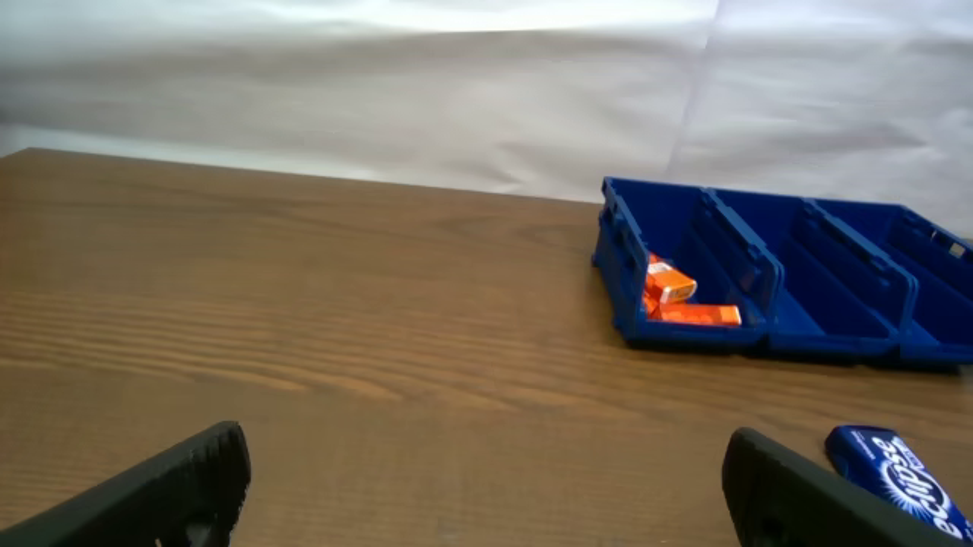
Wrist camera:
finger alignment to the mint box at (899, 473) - right 227 mm, then down 145 mm
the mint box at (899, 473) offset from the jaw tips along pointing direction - 137 mm
